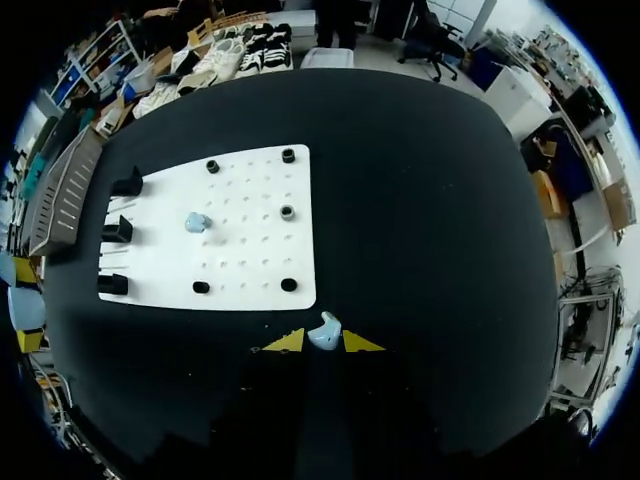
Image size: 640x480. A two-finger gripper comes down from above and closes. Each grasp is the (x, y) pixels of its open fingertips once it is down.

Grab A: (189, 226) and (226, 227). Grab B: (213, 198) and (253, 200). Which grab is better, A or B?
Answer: A

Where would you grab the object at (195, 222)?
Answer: [[190, 255], [223, 202]]

